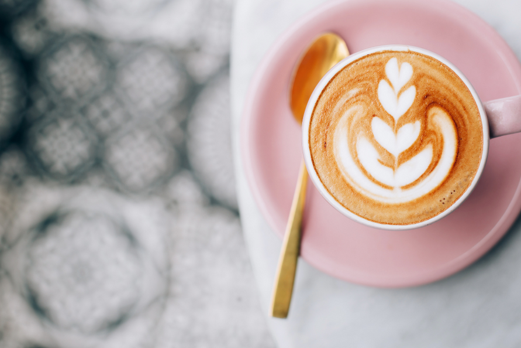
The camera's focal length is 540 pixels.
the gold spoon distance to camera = 11.4 inches
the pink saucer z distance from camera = 11.2 inches
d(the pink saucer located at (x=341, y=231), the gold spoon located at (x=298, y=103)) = 2.8 inches
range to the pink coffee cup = 9.6 inches
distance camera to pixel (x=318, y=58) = 11.1 inches
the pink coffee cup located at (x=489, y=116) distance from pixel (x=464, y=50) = 1.9 inches
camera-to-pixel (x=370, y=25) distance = 11.1 inches
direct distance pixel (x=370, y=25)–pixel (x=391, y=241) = 4.4 inches
